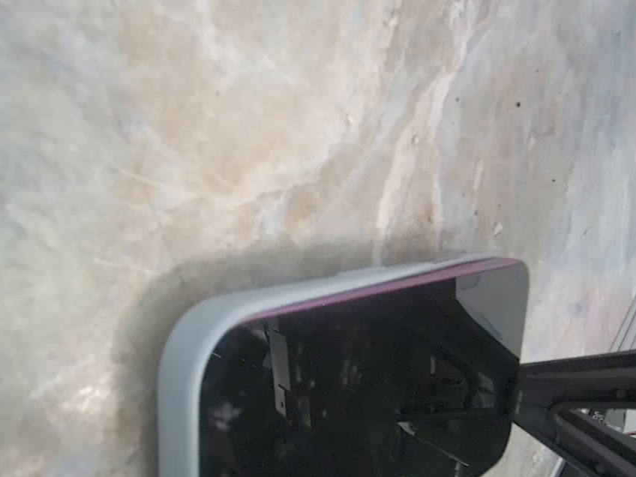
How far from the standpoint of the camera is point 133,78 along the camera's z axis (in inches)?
3.16

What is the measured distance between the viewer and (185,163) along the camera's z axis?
0.089 metres

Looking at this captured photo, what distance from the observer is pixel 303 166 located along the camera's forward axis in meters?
0.115

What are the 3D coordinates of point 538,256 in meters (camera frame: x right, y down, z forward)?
(0.103, 0.010, 0.257)

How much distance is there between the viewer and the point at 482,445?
0.576 feet

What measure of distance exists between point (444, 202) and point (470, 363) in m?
0.049

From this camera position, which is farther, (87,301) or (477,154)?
(477,154)

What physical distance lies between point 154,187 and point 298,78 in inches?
1.70

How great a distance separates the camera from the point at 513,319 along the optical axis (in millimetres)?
180

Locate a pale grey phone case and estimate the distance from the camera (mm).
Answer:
[177,455], 81 mm

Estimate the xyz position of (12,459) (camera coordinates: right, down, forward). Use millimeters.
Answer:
(-46, 31, 67)

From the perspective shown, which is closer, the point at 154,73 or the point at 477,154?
the point at 154,73

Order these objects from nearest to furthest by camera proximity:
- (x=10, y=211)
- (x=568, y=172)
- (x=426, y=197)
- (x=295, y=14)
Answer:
(x=10, y=211), (x=295, y=14), (x=426, y=197), (x=568, y=172)

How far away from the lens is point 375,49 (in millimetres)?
134

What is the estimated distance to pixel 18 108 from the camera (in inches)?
2.62

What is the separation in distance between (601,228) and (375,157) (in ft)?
0.891

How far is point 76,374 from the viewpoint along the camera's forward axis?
0.244 feet

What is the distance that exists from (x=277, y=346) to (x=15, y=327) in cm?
4.5
